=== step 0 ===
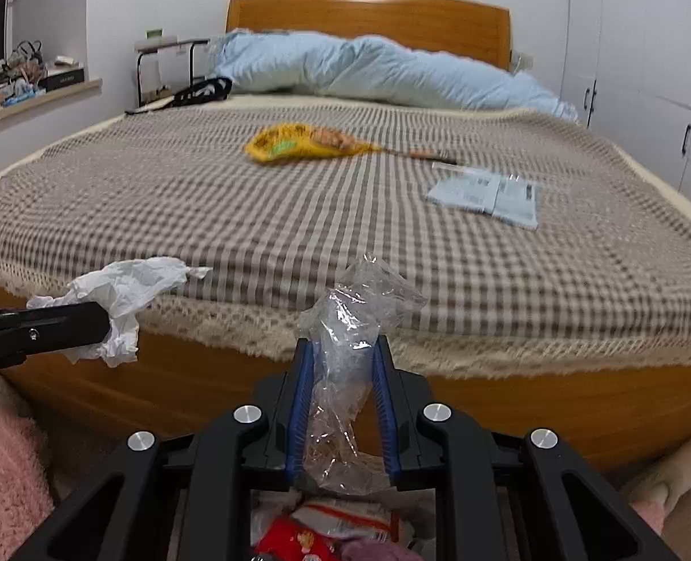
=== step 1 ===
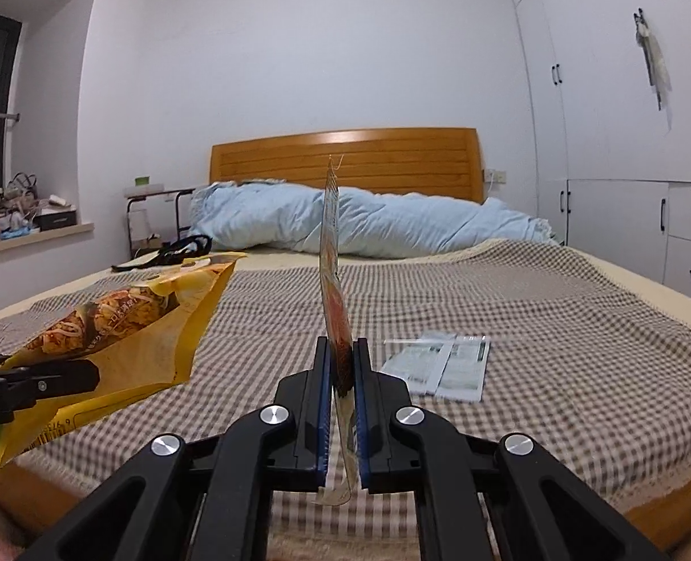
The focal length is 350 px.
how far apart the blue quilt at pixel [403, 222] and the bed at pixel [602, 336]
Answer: It's about 0.73 metres.
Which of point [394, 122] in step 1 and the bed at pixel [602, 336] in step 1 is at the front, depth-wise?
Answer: The closer one is the bed at pixel [602, 336] in step 1.
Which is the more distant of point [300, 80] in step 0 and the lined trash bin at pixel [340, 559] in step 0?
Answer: My answer is point [300, 80] in step 0.
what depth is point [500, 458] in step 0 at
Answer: Depth: 0.07 metres.
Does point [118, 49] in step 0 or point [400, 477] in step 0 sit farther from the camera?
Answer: That would be point [118, 49] in step 0.
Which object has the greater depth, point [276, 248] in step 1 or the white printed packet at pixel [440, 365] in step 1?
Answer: The more distant is point [276, 248] in step 1.
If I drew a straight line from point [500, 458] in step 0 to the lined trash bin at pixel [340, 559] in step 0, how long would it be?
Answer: They're about 0.39 metres apart.
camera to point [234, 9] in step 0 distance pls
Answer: Somewhere near 1.64 metres.
